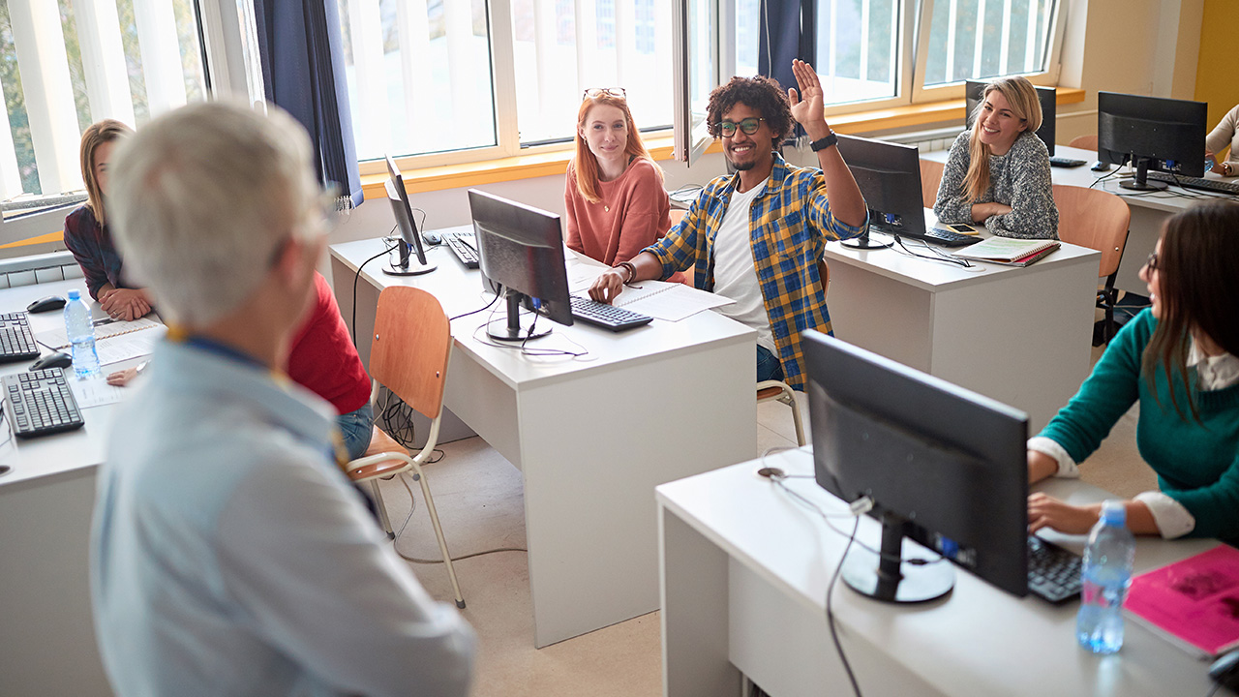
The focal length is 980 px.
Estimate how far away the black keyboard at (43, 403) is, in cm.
223.6
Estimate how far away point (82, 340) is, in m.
2.510
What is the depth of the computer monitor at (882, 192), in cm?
323.0
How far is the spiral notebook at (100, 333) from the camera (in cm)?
279.5
